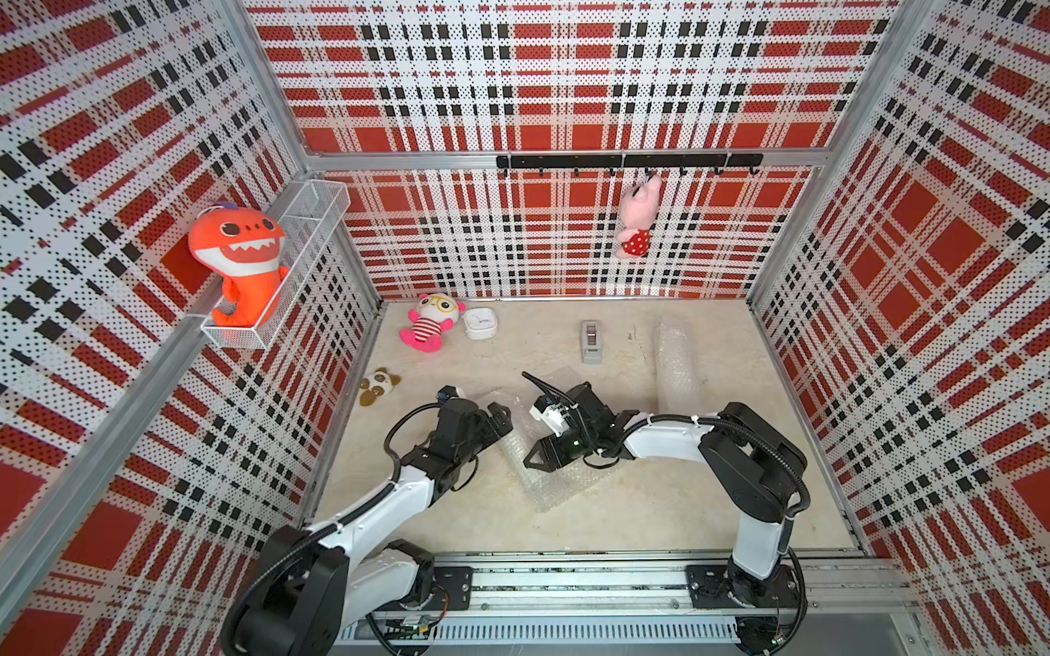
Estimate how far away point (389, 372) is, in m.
1.068
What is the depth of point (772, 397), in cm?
101.6
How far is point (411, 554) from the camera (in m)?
0.653
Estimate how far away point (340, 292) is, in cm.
110.2
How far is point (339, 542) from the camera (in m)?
0.449
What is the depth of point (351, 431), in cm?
96.7
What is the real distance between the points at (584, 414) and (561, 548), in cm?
29.2
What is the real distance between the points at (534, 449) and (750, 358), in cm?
66.5
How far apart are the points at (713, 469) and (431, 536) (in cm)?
59.2
